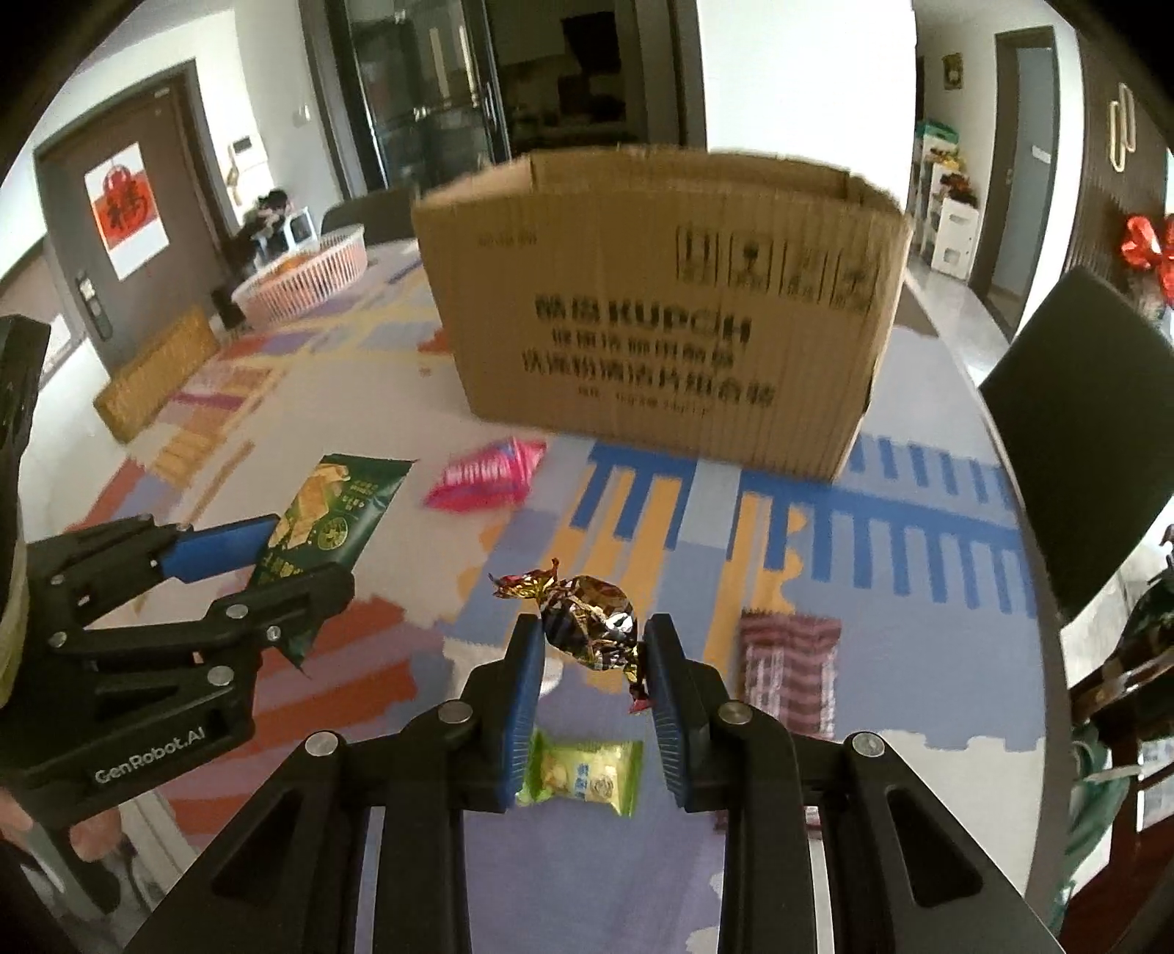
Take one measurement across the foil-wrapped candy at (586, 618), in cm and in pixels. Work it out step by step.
Actual size ≈ 2.3 cm
Opposite edges: (561, 650), (614, 585)
Size in pixels = √((614 - 561)² + (650 - 585)²) = 84 px
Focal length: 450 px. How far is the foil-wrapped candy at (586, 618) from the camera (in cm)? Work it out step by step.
Distance = focal length · actual size / size in pixels = 450 · 2.3 / 84 = 12.3 cm
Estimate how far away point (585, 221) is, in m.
0.161
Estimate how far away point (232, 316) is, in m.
0.625
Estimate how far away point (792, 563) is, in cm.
20.2
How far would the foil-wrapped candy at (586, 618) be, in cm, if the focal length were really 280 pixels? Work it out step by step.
Distance = focal length · actual size / size in pixels = 280 · 2.3 / 84 = 7.7 cm
